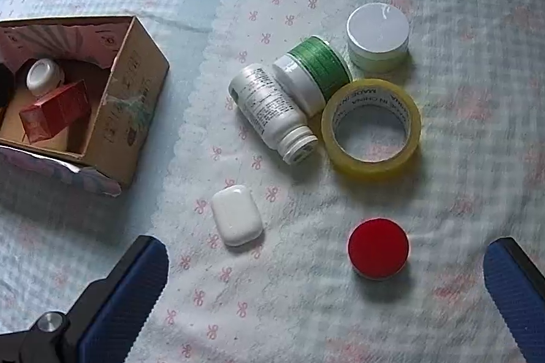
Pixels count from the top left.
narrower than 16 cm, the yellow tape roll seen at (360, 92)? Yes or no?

yes

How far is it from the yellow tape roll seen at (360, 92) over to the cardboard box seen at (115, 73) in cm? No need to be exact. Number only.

25

